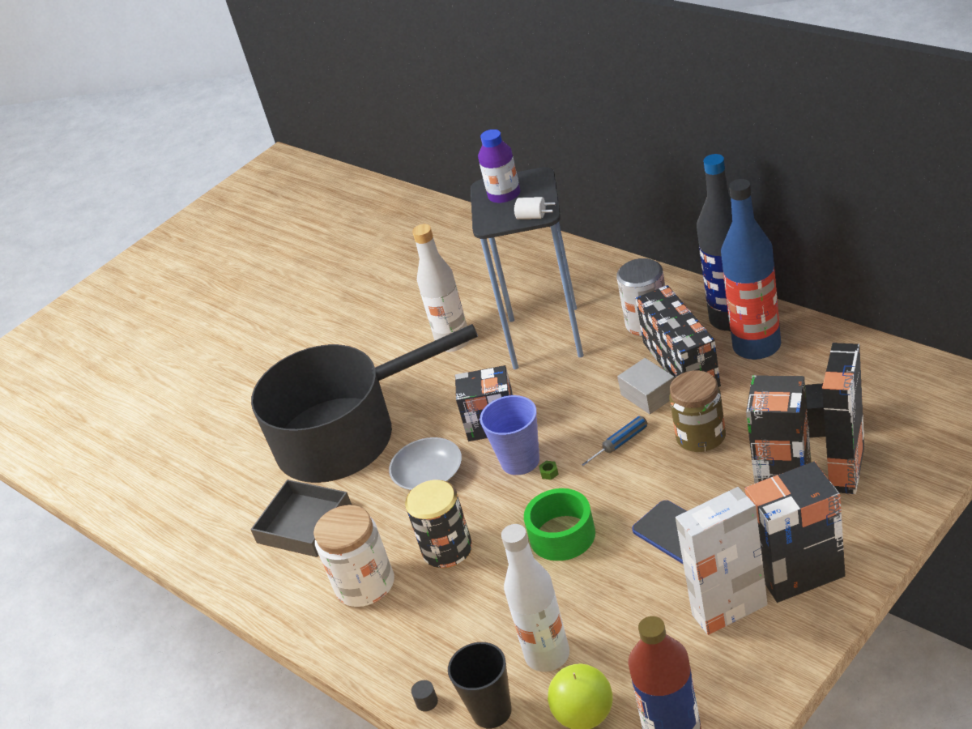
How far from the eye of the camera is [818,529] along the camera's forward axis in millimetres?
1761

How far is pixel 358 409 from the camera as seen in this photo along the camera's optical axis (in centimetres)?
212.3

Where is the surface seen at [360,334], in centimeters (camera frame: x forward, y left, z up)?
(244.9, 21.8, 5.2)

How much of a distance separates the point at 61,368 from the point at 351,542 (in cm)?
92.4

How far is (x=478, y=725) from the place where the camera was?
1.771 metres

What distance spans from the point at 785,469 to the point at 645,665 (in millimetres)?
425

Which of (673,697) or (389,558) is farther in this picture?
(389,558)

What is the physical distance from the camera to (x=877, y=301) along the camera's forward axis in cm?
214.6

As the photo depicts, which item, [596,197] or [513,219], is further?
[596,197]

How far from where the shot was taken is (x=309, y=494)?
2.151 meters

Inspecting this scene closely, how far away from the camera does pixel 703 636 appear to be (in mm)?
1805

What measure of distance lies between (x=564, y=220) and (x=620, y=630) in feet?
3.050

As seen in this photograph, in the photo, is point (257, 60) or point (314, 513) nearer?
point (314, 513)

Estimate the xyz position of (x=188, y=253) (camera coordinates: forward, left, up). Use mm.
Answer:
(2768, 586, 218)

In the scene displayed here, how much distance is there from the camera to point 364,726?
2.658m

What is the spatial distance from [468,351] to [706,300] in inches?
15.90

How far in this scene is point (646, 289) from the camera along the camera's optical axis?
7.284 feet
